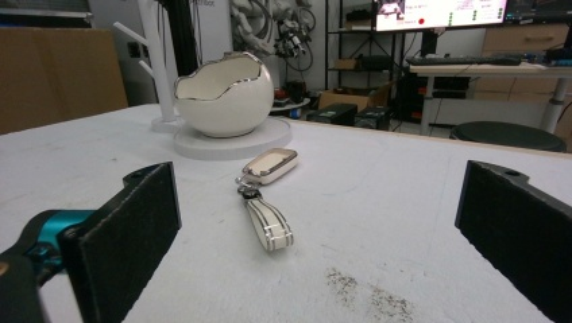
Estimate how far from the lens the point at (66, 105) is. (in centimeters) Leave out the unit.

151.3

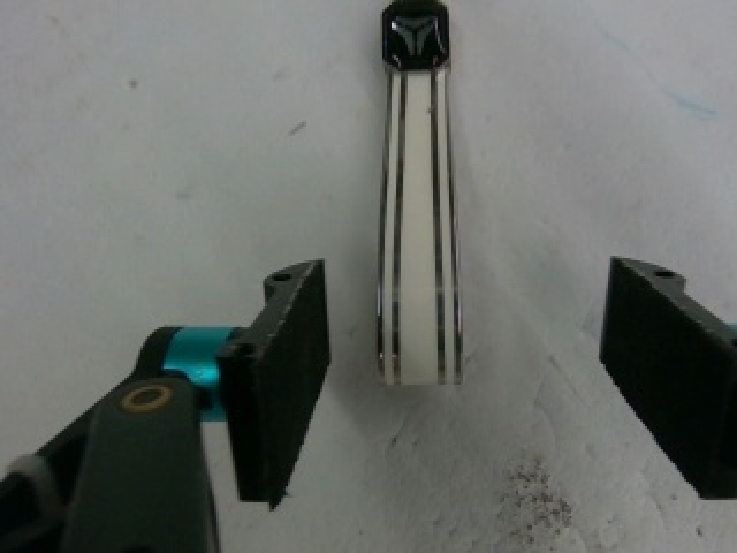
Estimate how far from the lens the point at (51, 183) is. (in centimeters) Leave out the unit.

13.3

